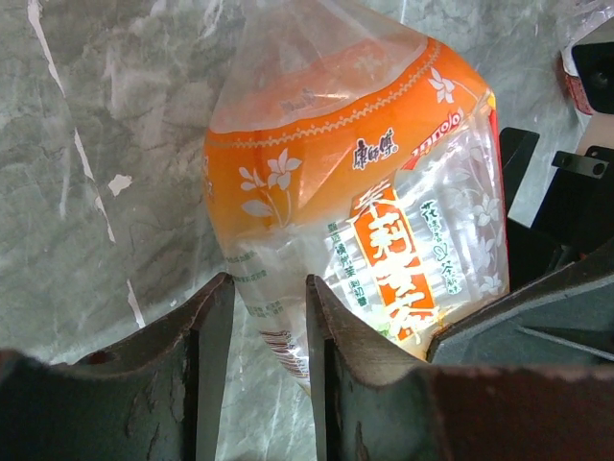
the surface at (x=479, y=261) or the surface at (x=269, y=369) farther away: the surface at (x=269, y=369)
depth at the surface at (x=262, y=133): 12 centimetres
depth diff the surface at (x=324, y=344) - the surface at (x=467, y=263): -7 centimetres
